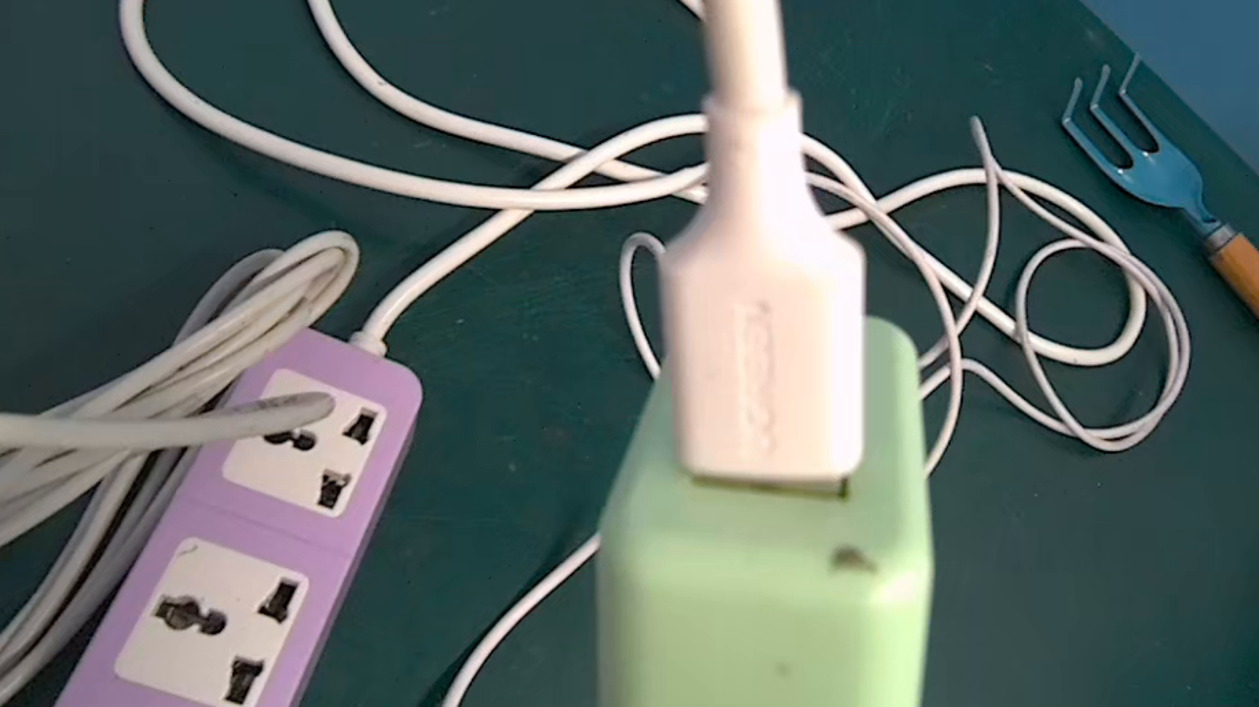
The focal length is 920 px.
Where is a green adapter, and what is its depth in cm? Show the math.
Location: (764, 592)
Endpoints: (599, 614), (928, 614)
Apparent size = 928 - 599 = 329 px
Actual size ≈ 2.5 cm
Distance = focal length * actual size / apparent size = 920 * 2.5 / 329 = 7.0 cm
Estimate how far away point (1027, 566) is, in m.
0.371
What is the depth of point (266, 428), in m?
0.253
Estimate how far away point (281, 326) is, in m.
0.265
